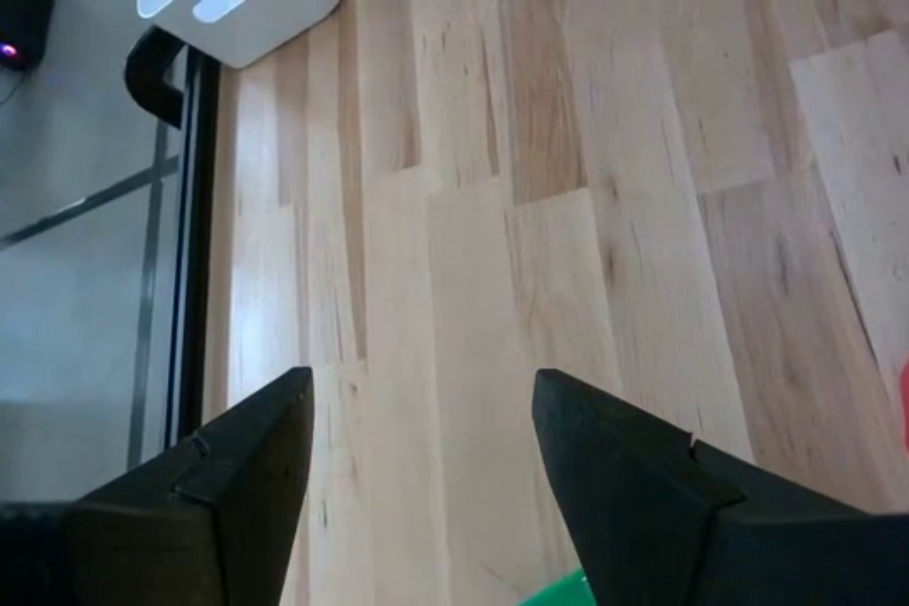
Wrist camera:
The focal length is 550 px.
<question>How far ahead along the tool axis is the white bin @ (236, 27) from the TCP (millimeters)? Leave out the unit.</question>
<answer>343</answer>
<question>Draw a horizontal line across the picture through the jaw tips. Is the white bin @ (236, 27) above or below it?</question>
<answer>above</answer>
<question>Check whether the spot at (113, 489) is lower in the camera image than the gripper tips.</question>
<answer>yes</answer>
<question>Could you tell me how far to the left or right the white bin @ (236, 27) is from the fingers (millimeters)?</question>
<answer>left 119</answer>
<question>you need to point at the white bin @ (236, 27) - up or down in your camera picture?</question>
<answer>up</answer>
